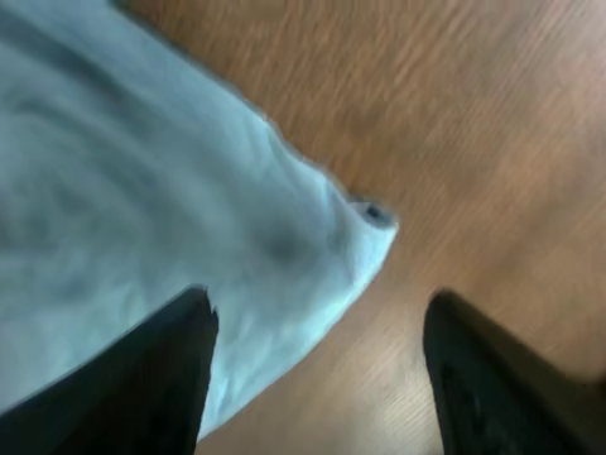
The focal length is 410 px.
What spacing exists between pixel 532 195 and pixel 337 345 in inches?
3.92

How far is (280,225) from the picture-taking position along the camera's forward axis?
0.501ft

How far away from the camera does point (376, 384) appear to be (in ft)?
0.614

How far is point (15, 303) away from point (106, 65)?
148 mm

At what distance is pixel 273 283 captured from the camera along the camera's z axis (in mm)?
168

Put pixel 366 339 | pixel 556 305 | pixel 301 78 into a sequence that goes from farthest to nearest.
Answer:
pixel 366 339
pixel 556 305
pixel 301 78

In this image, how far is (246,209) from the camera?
152 millimetres

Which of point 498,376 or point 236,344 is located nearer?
point 498,376

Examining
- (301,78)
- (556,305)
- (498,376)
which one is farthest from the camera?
(556,305)

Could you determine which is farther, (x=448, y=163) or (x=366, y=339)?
(x=366, y=339)

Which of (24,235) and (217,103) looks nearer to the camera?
(217,103)

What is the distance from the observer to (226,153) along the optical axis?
0.466 ft

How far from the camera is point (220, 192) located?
0.497 ft

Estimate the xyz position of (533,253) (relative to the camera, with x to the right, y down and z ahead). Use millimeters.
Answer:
(79, 9, 136)

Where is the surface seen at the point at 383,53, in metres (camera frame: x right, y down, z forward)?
(0.023, -0.049, 0.114)

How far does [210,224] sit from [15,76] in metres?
0.083

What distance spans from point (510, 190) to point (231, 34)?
0.321 feet

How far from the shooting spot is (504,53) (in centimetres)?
10.7

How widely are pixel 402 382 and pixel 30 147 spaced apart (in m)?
0.181

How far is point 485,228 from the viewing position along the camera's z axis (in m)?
0.135

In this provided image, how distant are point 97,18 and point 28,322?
0.169 metres

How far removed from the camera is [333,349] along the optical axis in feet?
0.595

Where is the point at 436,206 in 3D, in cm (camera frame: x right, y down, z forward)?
(4.5, -0.7, 13.5)
